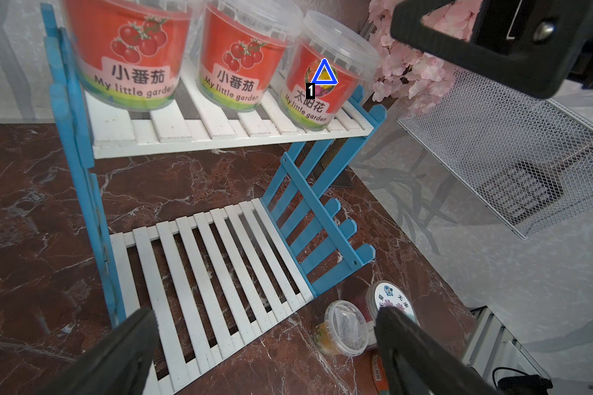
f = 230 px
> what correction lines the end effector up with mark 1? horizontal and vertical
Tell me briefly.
Adjust 46 mm right and 85 mm up.
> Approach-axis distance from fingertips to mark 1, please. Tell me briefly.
About 135 mm, forward only.
